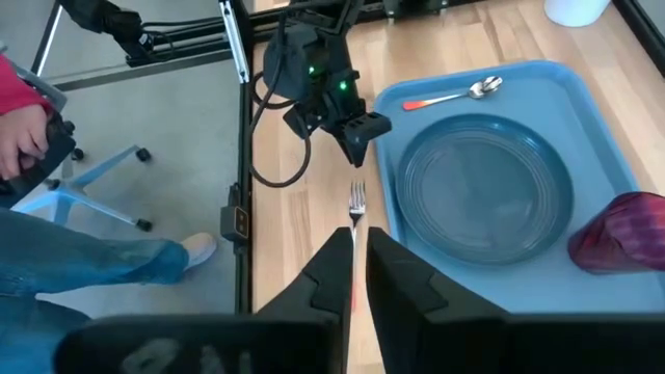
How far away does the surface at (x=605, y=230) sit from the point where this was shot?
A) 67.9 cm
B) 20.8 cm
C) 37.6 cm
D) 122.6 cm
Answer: C
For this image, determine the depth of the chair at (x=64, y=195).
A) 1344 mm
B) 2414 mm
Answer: A
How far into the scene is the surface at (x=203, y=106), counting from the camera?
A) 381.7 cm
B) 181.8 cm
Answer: B
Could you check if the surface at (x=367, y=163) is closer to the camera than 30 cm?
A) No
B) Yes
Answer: A
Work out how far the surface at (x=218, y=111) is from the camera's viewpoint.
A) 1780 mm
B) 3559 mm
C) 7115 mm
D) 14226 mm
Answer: A
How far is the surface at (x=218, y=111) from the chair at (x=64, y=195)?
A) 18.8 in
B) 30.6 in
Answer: B
